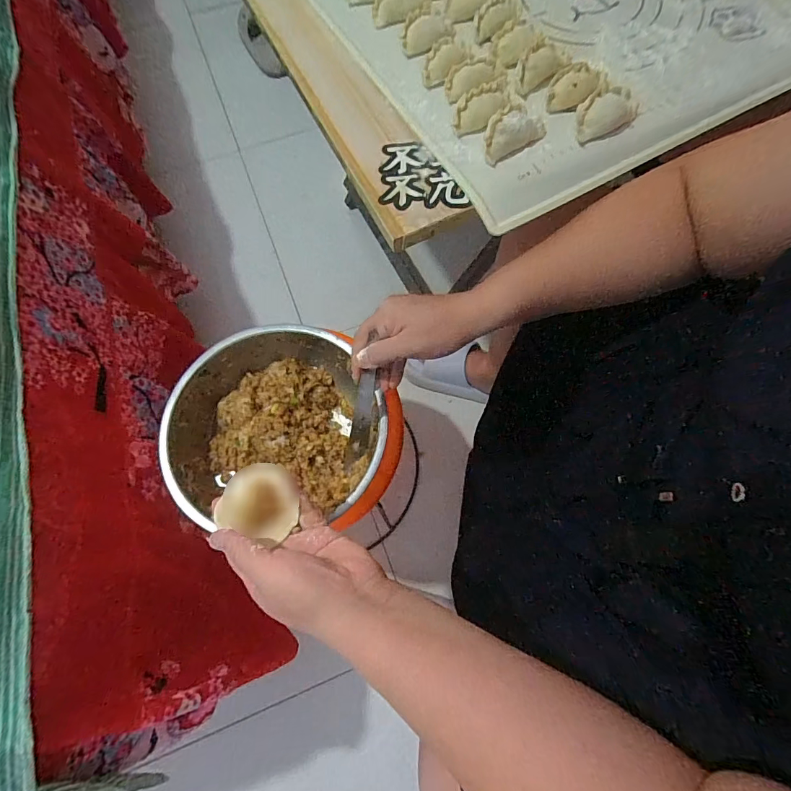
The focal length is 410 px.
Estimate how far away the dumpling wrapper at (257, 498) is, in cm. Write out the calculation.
Endpoints: (213, 505), (300, 505)
True size ~ 6.7 cm
Size in pixels = 300 - 213 = 87 px
Depth = focal length * true size / size in pixels = 410 * 6.7 / 87 = 31.6 cm
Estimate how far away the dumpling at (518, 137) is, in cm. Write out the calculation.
Endpoints: (485, 160), (542, 120)
True size ~ 5.7 cm
Size in pixels = sqrt((542 - 485)**2 + (160 - 120)**2) = 70 px
Depth = focal length * true size / size in pixels = 410 * 5.7 / 70 = 33.4 cm
